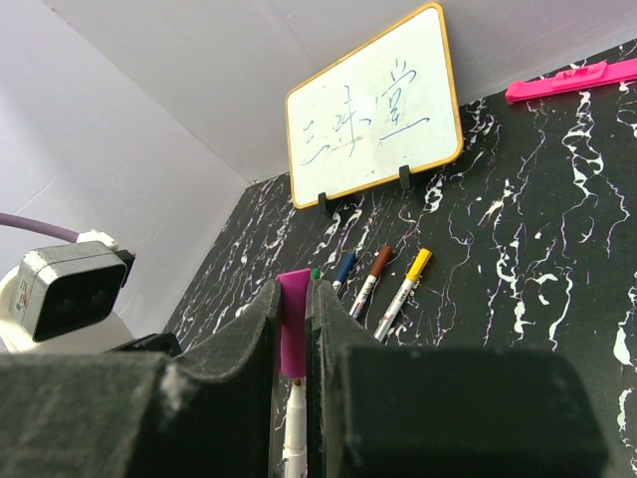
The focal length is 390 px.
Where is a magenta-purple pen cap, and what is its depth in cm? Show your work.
Position in the image: (292, 322)
Edge pixels: (293, 271), (293, 377)
Size in the image = 377 - 271 = 106 px
Actual size ~ 3.7 cm
Depth = focal length * actual size / size in the image = 390 * 3.7 / 106 = 13.6 cm
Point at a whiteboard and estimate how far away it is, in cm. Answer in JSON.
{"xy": [373, 110], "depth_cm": 55.0}
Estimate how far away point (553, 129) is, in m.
0.420
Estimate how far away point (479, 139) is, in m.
0.494
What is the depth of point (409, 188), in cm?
52.8
